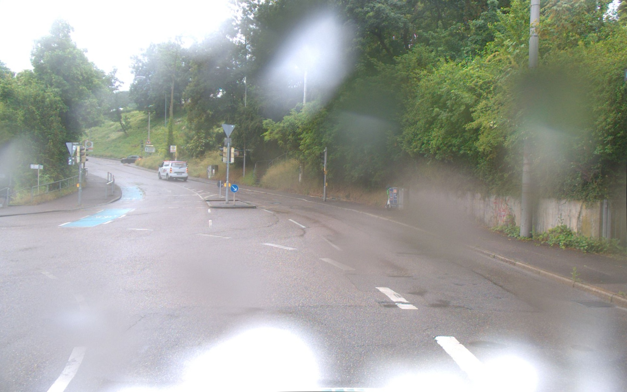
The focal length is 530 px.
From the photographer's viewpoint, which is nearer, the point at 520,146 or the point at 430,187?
the point at 520,146

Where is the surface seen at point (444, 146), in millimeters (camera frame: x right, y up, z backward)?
(4726, 1671, -19849)

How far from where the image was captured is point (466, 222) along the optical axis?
64.5 ft

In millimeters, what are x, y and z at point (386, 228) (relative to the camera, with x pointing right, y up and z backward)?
(2395, -1196, -18605)

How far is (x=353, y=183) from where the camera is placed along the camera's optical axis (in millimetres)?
35510

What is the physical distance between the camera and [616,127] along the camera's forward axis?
35.9ft

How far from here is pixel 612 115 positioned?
10.8 meters

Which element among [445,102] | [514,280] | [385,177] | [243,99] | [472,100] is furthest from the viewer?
[243,99]

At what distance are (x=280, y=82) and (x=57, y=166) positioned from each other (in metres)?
26.4

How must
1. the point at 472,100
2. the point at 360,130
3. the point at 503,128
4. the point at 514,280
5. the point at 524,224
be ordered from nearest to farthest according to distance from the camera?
1. the point at 514,280
2. the point at 524,224
3. the point at 503,128
4. the point at 472,100
5. the point at 360,130

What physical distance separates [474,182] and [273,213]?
364 inches

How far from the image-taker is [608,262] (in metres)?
10.7

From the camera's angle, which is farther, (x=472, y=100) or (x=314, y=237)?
(x=472, y=100)

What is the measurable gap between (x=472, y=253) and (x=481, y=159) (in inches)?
254

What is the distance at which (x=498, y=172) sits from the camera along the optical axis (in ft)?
58.1

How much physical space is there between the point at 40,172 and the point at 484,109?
82.5 ft

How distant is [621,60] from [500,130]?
5.54 m

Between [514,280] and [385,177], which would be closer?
[514,280]

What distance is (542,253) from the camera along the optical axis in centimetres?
1191

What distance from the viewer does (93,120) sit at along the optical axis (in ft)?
143

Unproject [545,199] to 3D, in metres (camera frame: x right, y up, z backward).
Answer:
(6.43, -0.18, -14.97)

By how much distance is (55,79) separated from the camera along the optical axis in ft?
114

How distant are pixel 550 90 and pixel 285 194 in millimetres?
28699
